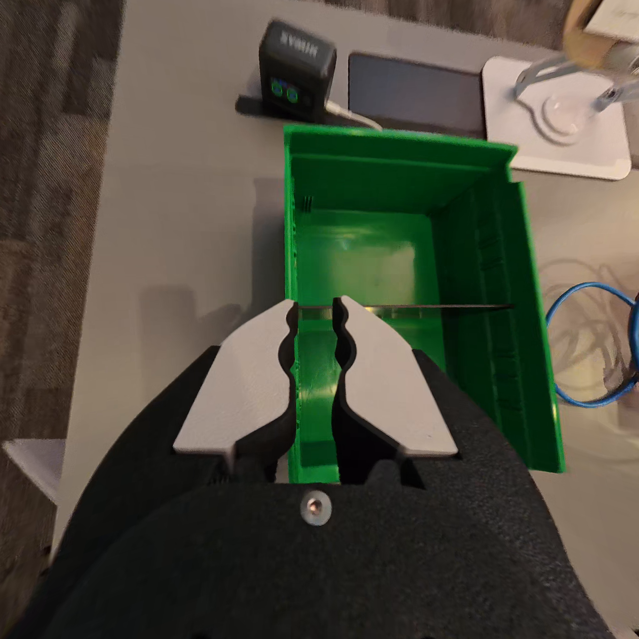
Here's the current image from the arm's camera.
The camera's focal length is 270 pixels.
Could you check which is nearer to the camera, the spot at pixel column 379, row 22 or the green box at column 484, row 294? green box at column 484, row 294
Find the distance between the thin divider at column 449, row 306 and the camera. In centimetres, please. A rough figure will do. 25
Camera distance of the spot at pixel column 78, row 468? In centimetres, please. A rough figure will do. 25
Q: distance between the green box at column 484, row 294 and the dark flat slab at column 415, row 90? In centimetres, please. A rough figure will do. 30
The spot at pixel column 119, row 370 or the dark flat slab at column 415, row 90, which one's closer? spot at pixel column 119, row 370
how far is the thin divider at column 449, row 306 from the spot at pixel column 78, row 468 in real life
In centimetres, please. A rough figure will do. 38
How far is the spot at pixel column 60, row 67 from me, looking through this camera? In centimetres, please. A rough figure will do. 103
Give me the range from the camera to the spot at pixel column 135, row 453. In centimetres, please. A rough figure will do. 6
